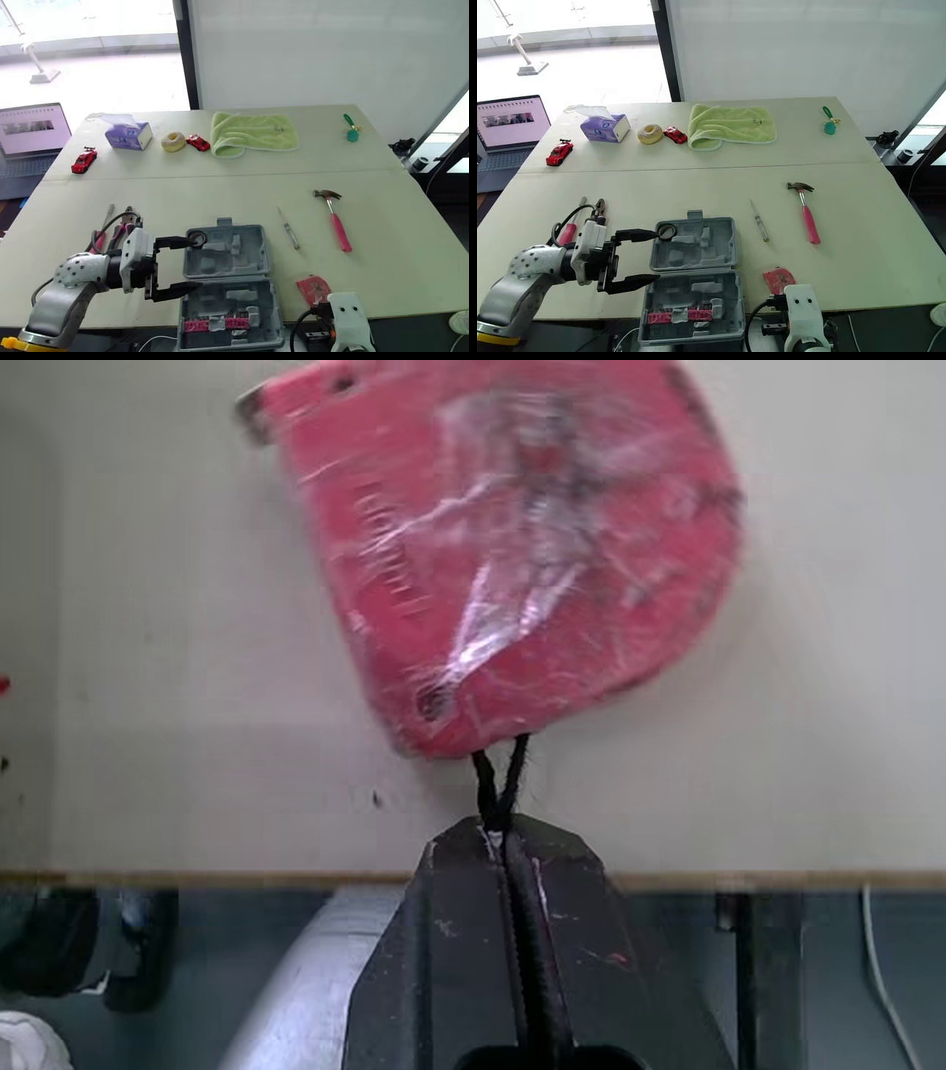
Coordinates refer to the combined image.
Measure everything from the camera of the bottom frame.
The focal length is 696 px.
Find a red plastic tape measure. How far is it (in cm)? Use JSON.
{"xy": [523, 538], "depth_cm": 9.2}
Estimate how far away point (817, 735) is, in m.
0.105
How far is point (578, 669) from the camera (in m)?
0.090
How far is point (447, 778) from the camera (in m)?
0.104
